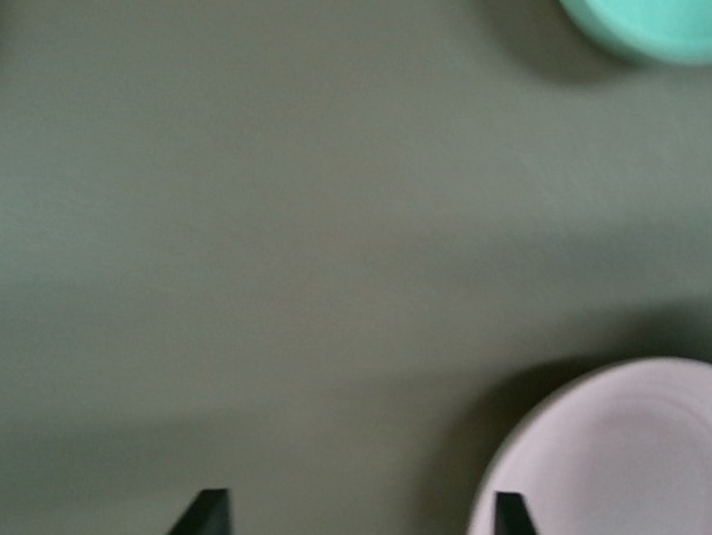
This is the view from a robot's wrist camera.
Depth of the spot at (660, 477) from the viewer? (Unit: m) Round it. 0.32 m
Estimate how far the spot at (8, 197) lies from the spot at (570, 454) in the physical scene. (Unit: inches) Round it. 12 in
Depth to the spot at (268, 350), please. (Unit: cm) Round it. 31 cm
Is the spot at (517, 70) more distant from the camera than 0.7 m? nope
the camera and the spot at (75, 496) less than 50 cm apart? yep
